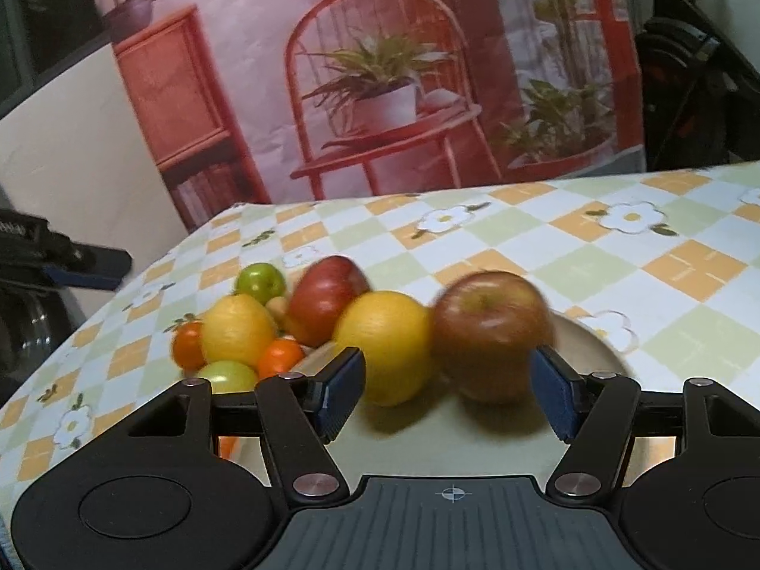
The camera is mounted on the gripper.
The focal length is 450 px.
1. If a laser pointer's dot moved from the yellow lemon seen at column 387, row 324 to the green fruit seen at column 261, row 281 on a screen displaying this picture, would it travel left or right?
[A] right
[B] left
[B] left
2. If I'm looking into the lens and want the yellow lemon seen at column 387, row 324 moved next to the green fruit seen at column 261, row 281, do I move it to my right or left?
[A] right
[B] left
[A] right
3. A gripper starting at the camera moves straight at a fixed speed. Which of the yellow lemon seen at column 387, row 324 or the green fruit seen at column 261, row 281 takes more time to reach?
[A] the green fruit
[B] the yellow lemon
[A] the green fruit
